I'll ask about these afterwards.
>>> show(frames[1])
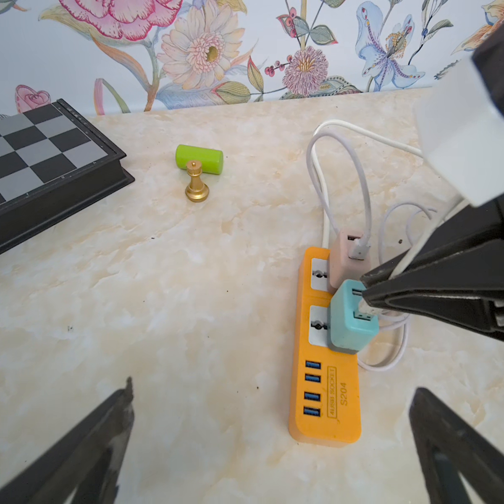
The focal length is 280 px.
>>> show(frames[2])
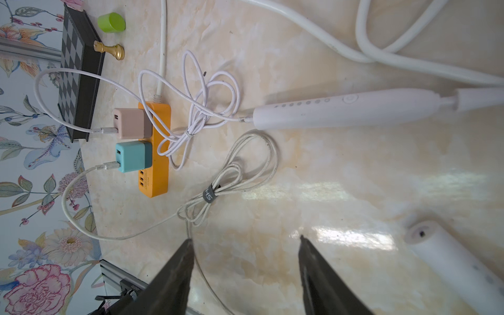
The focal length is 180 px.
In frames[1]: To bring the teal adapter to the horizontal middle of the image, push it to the left.
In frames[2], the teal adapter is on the left.
